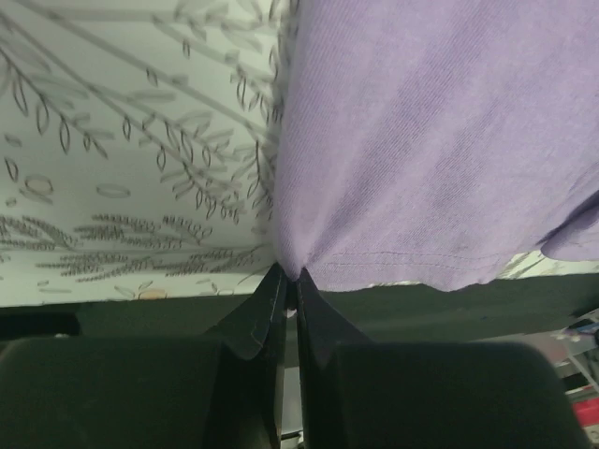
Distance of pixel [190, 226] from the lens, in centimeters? 11.6 cm.
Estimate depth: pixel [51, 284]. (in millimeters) 124 mm.
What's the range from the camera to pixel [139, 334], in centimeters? 17.3 cm.
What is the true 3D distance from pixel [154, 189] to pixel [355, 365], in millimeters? 84 mm.
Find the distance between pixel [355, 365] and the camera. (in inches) 1.2 in.
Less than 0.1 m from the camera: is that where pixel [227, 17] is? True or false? True.
